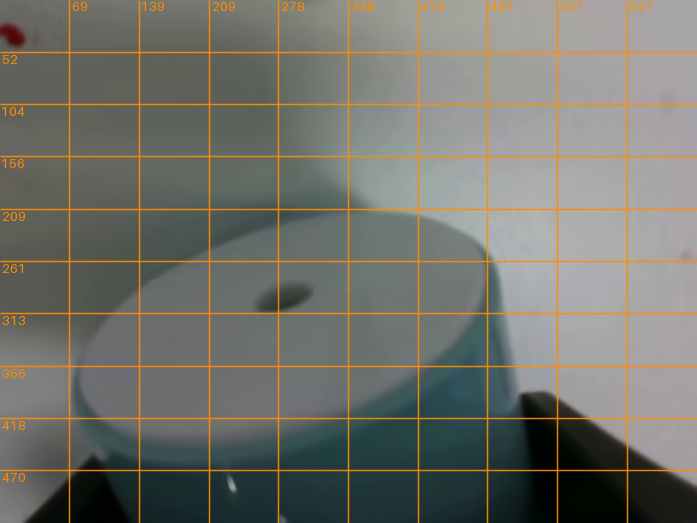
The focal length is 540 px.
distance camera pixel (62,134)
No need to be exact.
11 centimetres.
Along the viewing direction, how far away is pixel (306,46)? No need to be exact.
11 centimetres.
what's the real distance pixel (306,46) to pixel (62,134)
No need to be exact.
5 centimetres.
